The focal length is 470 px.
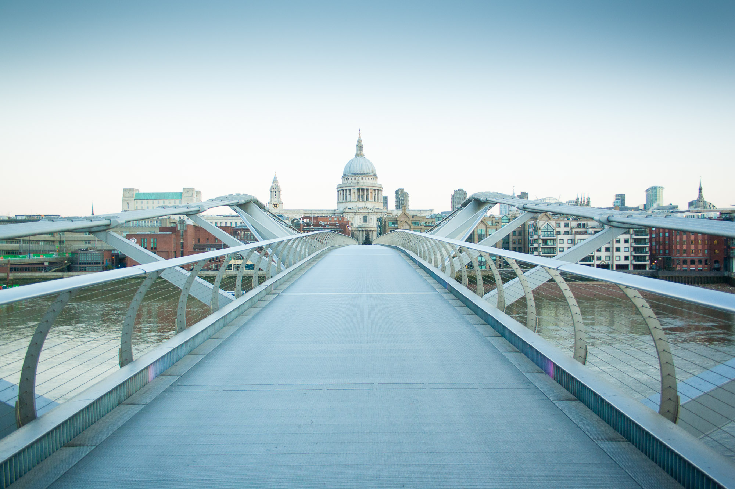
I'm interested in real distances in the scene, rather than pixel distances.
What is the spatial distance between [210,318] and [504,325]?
11.1 ft

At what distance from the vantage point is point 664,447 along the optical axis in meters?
2.46

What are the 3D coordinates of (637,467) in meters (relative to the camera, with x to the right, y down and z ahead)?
(1.45, 1.20, 2.52)

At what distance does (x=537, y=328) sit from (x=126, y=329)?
3915 millimetres

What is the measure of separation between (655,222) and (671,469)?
7270 millimetres

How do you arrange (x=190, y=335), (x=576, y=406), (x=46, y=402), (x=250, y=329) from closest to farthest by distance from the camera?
(x=576, y=406), (x=190, y=335), (x=250, y=329), (x=46, y=402)

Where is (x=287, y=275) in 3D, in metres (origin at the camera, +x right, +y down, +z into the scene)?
(-1.89, 0.73, 11.03)

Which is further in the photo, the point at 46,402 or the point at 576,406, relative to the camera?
the point at 46,402

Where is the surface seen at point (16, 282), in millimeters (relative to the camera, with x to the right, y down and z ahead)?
(-30368, 3258, 40375)

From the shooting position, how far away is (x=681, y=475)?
7.64 feet

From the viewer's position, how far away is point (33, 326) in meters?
3.11

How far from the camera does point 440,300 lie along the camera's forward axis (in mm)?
7789

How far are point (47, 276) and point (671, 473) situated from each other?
4827 centimetres

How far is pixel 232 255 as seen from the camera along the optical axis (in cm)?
676

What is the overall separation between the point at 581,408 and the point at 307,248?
14380 mm

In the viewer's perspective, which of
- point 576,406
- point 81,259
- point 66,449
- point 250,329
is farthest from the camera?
point 81,259

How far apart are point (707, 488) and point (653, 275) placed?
48.6 meters

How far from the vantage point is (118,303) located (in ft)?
99.5

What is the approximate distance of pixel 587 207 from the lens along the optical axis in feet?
42.3

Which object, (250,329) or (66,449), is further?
(250,329)

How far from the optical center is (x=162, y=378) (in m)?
3.88

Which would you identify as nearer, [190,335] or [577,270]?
[577,270]

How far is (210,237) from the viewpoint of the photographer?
47094 mm
